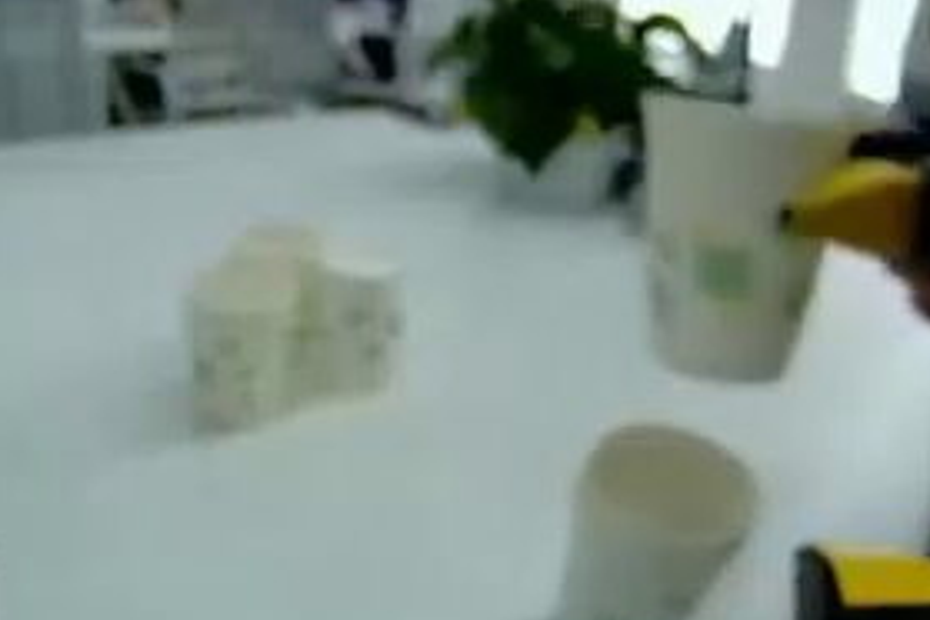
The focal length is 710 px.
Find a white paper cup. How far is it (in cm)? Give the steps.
Position in the image: (245, 301)
Edges: (191, 345), (288, 345)
Size in pixels = 288 − 191 = 97 px
Real size ≈ 5.5 cm
Distance from the camera = focal length × real size / size in pixels = 710 × 5.5 / 97 = 40.3 cm
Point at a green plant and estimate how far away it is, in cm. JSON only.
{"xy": [548, 55], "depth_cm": 77.7}
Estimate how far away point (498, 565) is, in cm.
32.1
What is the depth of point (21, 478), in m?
0.340
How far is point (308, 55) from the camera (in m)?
2.820
